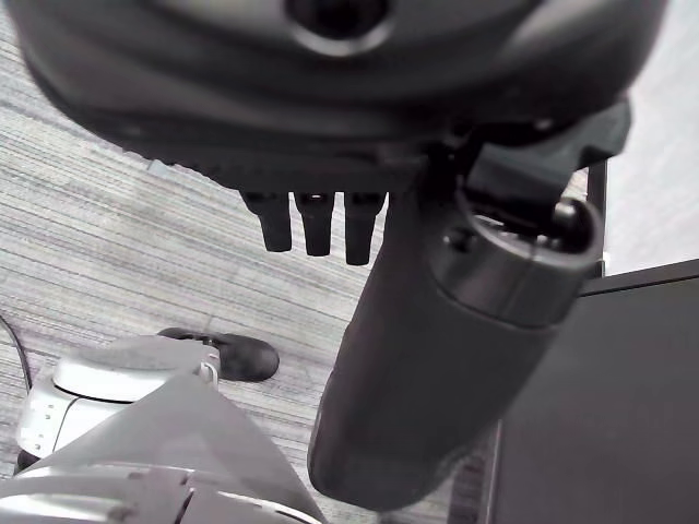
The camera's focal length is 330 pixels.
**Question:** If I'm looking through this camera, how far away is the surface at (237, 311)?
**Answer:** Looks like 56.7 centimetres.

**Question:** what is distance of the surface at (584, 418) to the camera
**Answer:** It's roughly 33.3 centimetres from the lens.

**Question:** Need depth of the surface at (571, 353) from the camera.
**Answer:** Roughly 36.9 centimetres.

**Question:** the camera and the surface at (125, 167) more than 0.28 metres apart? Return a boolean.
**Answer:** True

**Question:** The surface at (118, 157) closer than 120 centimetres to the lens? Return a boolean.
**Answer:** True

